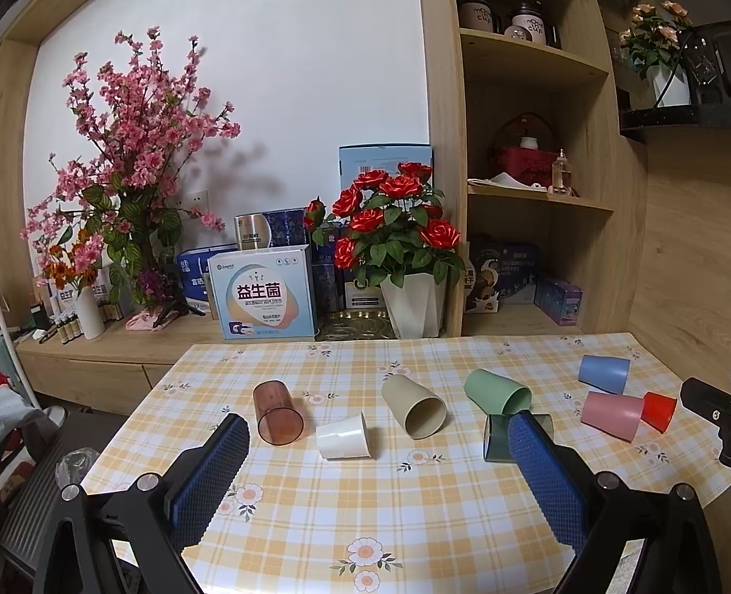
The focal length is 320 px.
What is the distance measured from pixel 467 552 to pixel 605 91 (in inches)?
39.88

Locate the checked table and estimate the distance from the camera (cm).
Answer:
(379, 522), 31.2 cm

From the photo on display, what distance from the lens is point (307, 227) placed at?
764 millimetres

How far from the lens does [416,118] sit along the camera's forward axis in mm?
910

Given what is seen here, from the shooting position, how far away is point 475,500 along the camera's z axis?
0.328 m

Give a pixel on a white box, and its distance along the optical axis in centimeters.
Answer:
(259, 298), 82.4 centimeters

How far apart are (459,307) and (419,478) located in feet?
1.417

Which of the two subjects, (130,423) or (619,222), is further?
(619,222)

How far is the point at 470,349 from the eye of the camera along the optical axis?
2.301 ft

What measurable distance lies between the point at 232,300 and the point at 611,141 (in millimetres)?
1094

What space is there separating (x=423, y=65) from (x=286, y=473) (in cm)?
114.2

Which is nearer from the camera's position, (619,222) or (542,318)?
(619,222)

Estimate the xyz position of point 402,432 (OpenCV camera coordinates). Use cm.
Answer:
(5.7, 20.8, 46.3)

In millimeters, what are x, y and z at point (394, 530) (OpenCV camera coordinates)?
(32, 268, 299)

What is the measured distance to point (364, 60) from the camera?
0.851 metres

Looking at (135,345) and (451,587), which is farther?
(135,345)

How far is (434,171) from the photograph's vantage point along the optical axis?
2.893ft

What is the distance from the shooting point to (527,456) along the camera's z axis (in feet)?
0.289

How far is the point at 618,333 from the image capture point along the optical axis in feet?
2.359
